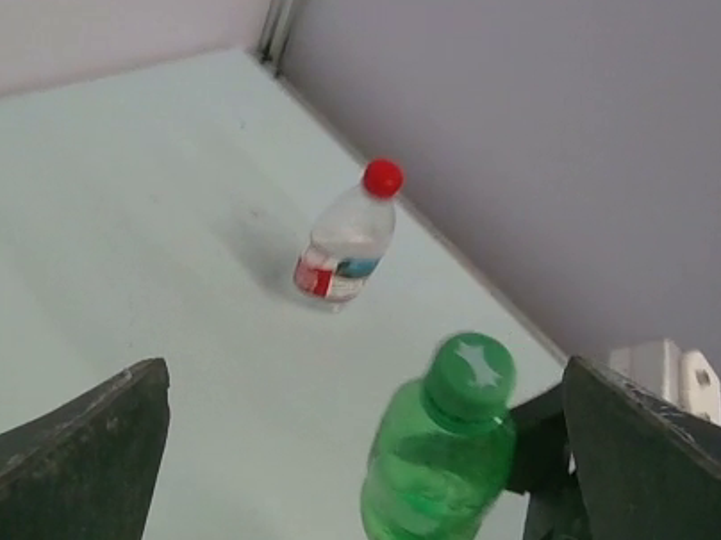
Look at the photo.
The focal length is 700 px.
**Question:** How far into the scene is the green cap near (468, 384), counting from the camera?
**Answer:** 0.237 m

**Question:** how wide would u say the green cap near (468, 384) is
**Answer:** 0.029 m

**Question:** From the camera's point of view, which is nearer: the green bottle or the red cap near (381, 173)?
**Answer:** the green bottle

